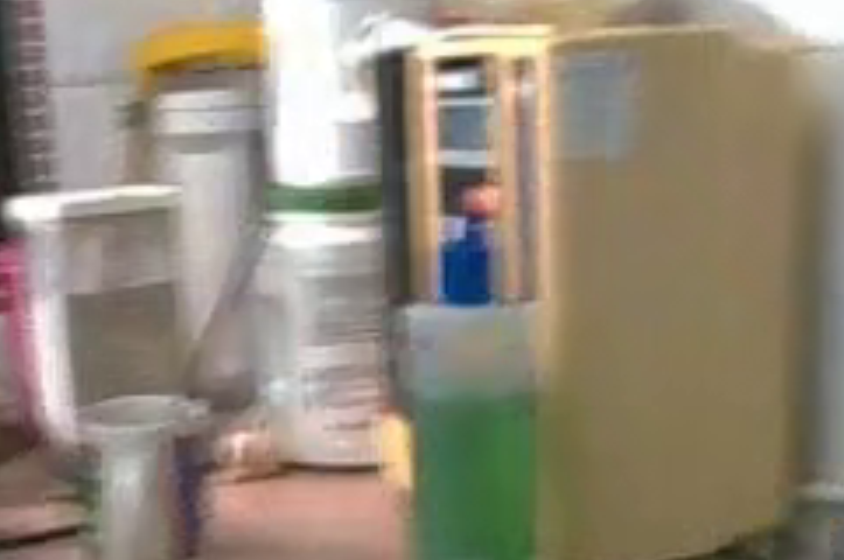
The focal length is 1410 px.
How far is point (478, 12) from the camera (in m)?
0.72
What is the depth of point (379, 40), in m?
0.84
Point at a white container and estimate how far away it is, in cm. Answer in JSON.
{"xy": [320, 278], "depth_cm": 97.2}
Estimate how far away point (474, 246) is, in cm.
63.5
